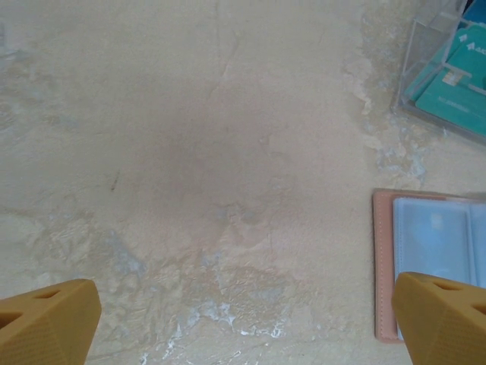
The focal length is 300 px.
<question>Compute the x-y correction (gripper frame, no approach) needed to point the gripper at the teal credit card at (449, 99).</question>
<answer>Right by 15.5 centimetres, up by 3.1 centimetres.</answer>
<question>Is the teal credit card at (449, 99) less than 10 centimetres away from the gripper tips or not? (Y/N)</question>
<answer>N.</answer>
